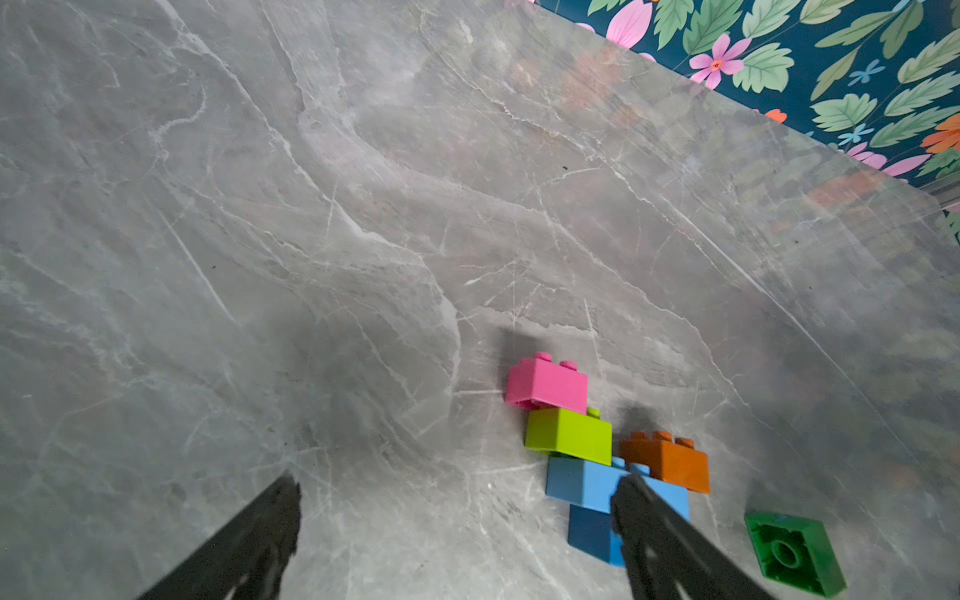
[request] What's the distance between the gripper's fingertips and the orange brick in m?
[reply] 0.142m
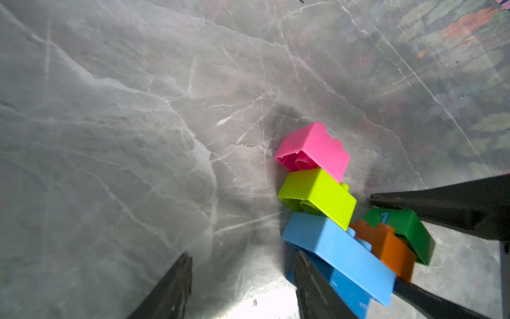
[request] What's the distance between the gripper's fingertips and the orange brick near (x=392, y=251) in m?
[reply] 0.089m
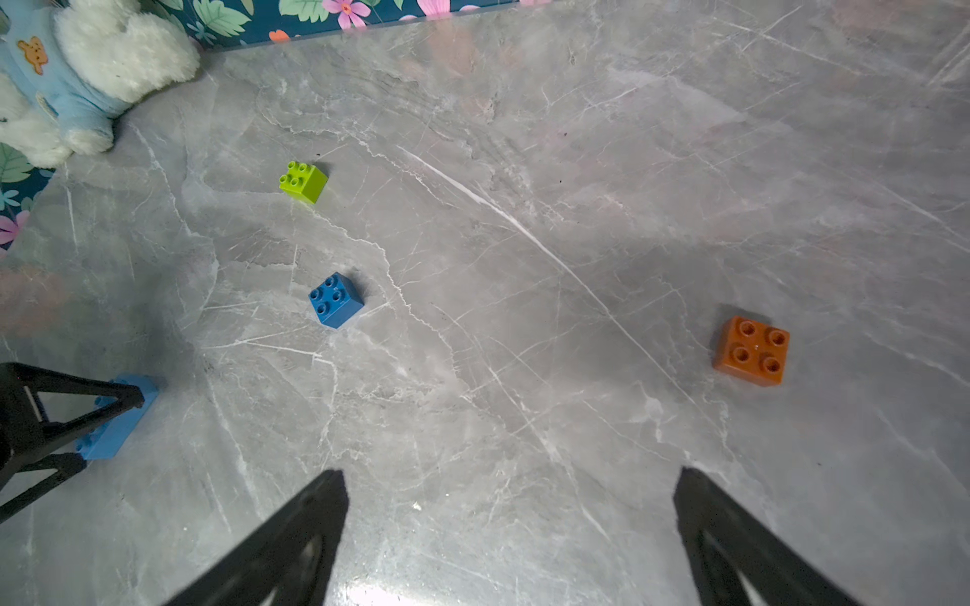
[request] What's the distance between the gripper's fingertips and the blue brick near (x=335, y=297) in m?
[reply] 0.244m
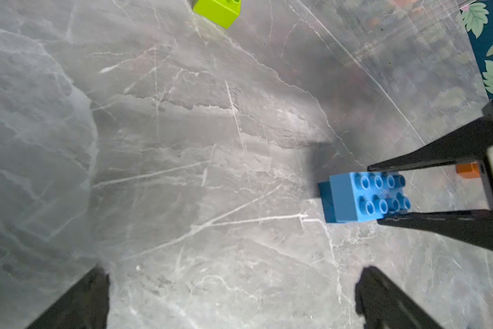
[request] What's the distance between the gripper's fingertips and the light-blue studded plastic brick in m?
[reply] 0.132m
